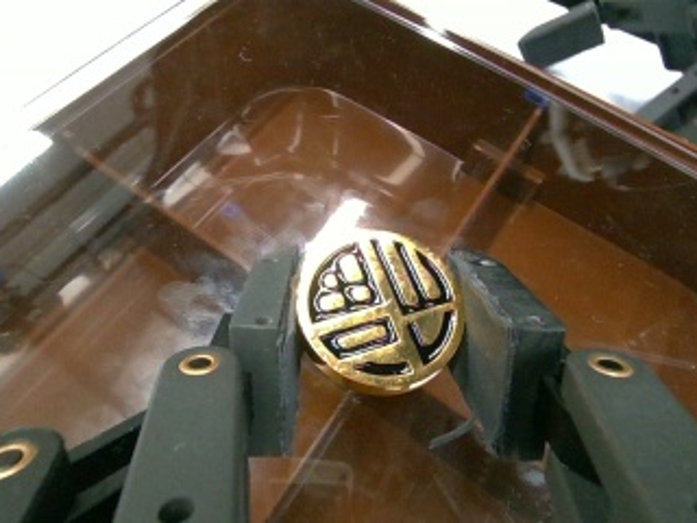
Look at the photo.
Prompt: So how far is pixel [199, 395] from pixel [423, 484]? [cm]
Response: 12.8

Prompt: Say which is nearer to the lens: pixel [634, 42] or pixel [227, 110].
Response: pixel [227, 110]

Prompt: Does pixel [112, 190] appear closer to the camera than pixel [199, 395] in this picture? Answer yes or no.
Response: no

Prompt: If I'm looking through this camera, how far away is pixel [610, 120]? [cm]
Response: 17.5

Prompt: Camera-to-pixel [423, 484] range? [cm]
Response: 16.6

Prompt: Give me the depth of pixel [395, 201]. [cm]
Response: 21.8

Prompt: Taking depth into account, what's the distance between pixel [634, 42] and pixel [395, 201]? [cm]
Response: 19.4

